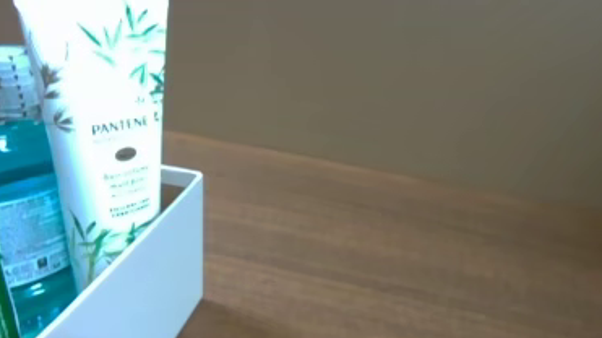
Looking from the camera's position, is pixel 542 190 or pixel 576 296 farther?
pixel 542 190

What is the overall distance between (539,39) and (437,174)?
0.190m

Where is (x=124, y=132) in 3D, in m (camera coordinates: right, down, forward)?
(-0.095, -0.020, 0.305)

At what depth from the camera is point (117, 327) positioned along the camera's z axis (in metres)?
0.268

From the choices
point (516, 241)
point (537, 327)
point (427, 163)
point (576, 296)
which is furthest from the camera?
point (427, 163)

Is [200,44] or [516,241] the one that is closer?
[516,241]

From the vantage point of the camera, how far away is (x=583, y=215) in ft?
1.860

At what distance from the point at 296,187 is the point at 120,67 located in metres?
0.301

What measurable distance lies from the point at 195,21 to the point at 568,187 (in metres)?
0.470

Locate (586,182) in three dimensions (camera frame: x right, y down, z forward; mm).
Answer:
(332, 16, 572)

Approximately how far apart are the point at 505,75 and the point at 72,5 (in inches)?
16.98

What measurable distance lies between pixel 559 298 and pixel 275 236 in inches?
10.04

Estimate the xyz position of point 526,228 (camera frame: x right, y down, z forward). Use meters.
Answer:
(0.239, 0.063, 0.529)

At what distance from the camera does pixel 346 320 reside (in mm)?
384

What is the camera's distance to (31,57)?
27.6 cm

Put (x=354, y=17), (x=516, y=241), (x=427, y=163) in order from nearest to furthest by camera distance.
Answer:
(x=516, y=241)
(x=354, y=17)
(x=427, y=163)

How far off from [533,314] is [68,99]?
358mm

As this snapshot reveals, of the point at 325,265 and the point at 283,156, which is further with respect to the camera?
the point at 283,156

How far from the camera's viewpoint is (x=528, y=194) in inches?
23.49

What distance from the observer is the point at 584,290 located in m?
0.436

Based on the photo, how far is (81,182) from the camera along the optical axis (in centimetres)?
30.2

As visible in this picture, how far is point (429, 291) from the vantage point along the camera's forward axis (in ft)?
1.385

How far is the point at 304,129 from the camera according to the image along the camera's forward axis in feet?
2.091
